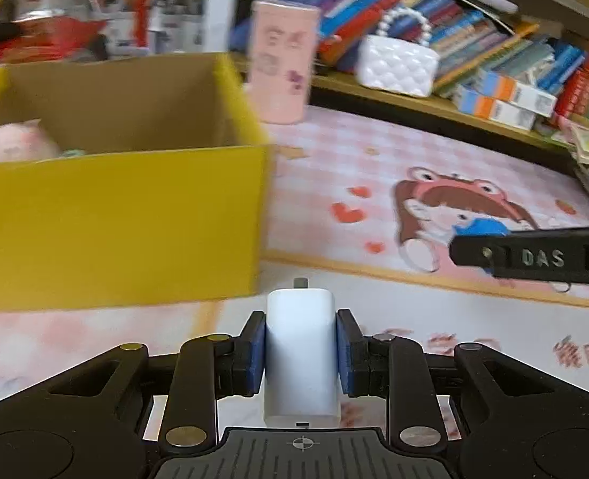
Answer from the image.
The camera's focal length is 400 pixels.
[INFO] the pink plush toy at x=17, y=143 z distance from camera: 21.2 centimetres.
[INFO] viewer distance to pixel x=234, y=402: 21.5 centimetres.
[INFO] the desk at x=410, y=153 behind the white plug charger at x=301, y=357 (depth): 39.8 centimetres.
[INFO] depth to pixel x=288, y=278: 30.2 centimetres.
